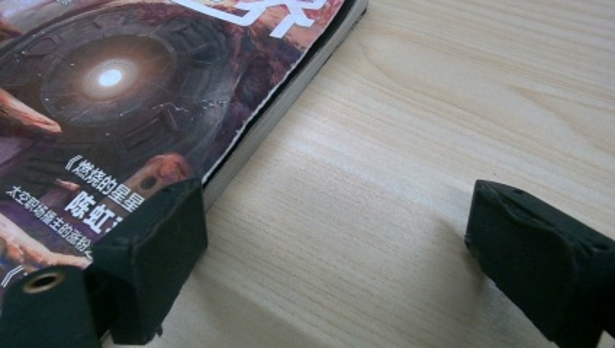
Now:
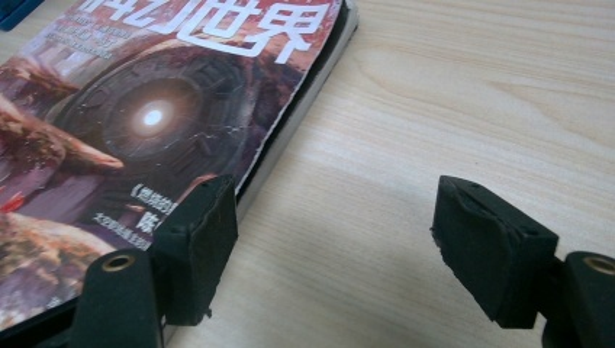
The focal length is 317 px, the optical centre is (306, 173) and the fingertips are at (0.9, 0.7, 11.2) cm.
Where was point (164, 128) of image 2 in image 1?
[122, 92]
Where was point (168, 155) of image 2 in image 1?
[123, 125]
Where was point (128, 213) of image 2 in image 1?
[56, 191]
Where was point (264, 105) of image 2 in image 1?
[251, 81]
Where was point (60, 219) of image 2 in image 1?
out of view
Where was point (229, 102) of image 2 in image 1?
[209, 72]
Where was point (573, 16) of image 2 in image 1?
[601, 29]
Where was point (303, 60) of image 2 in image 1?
[304, 37]
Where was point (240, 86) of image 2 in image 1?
[224, 55]
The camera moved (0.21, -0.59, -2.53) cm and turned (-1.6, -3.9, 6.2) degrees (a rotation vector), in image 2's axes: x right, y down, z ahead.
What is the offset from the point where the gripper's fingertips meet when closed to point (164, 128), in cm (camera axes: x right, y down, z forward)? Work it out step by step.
Same point in image 1: (122, 92)
Lens distortion: small
Corrected for the turn = (122, 92) rotated by (1.6, 3.9, -6.2) degrees = (141, 104)
Parallax in y = 104 - 128 = -24 px
Pixels from centre = 104 - 173 = -69 px
Depth = (focal length * move down - pixels from centre * move ahead) / parallax = (317 * (-0.59) - (-69) * (-2.53)) / (-24) = (-187.03 - 174.57) / (-24) = -361.6 / (-24) = 15.1 cm
Right of the camera = (x - centre x) * depth / focal length = (164 - 306) * 15.1 / 317 = -6.8 cm
Down from the camera = (y - centre y) * depth / focal length = (128 - 173) * 15.1 / 317 = -2.1 cm
Offset = (right, down, depth) - fingertips = (-6.8, -2.1, 15.1) - (0.9, 0.7, 11.2) = (-7.7, -2.8, 3.9) cm
Would closing now pinch that exact spot? no
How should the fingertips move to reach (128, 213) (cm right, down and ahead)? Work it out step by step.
Same point in image 1: (56, 191)
Lens distortion: small
Corrected for the turn = (56, 191) rotated by (1.6, 3.9, -6.2) degrees = (92, 206)
Parallax in x = 92 - 128 = -36 px
Pixels from centre = 92 - 306 = -214 px
Depth = (focal length * move right - pixels from centre * move ahead) / parallax = (317 * 0.21 - (-214) * (-2.53)) / (-36) = (66.57 - 541.42) / (-36) = -474.85 / (-36) = 13.2 cm
Right of the camera = (x - centre x) * depth / focal length = (128 - 306) * 13.2 / 317 = -7.4 cm
Down from the camera = (y - centre y) * depth / focal length = (213 - 173) * 13.2 / 317 = 1.7 cm
Offset = (right, down, depth) - fingertips = (-7.4, 1.7, 13.2) - (0.9, 0.7, 11.2) = (-8.3, 1.0, 2.0) cm
Would closing now pinch that exact spot? no
